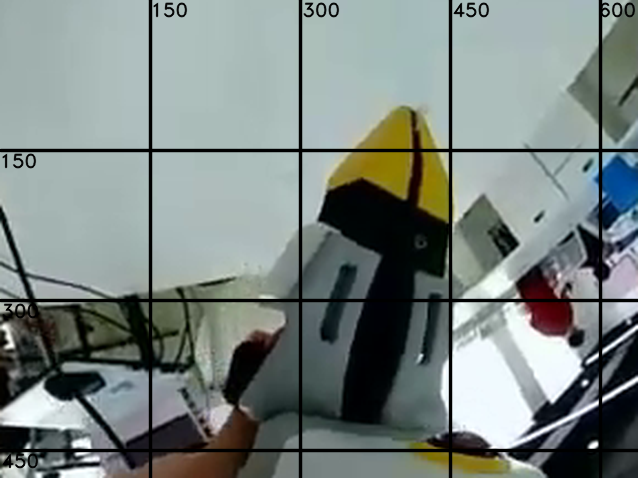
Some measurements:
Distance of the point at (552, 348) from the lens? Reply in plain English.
609.8 cm or so.
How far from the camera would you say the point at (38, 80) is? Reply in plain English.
36.2 cm.
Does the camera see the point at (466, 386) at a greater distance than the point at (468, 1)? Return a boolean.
True
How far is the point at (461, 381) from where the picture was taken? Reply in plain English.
Looks like 527.8 cm.
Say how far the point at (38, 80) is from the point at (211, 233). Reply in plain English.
Around 41.4 cm, point to point.
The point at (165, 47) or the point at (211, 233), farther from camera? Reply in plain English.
The point at (211, 233), by depth.
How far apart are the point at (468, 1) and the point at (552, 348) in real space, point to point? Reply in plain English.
That's roughly 668.7 cm.
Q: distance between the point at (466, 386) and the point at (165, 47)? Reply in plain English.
Best guess: 560.5 cm.
